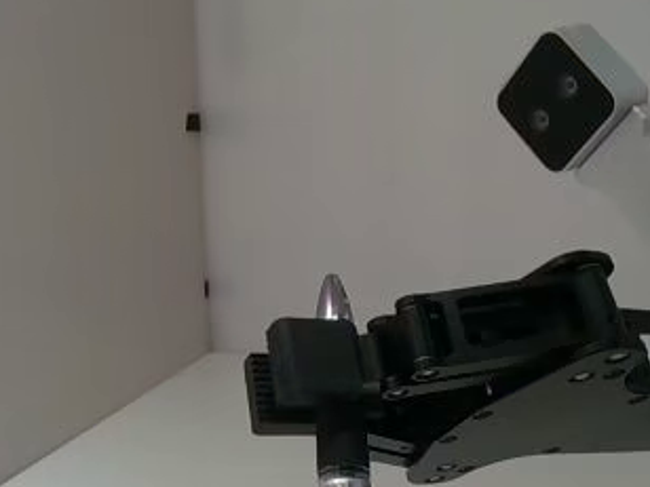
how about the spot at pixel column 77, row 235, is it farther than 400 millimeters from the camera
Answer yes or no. yes
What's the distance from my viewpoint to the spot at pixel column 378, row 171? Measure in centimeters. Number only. 81.8
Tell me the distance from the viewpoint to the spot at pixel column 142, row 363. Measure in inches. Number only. 31.4
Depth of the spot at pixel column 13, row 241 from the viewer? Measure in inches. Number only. 24.1
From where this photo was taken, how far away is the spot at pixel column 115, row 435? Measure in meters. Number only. 0.697
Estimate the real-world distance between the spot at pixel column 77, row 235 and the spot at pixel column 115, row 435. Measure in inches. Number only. 6.8
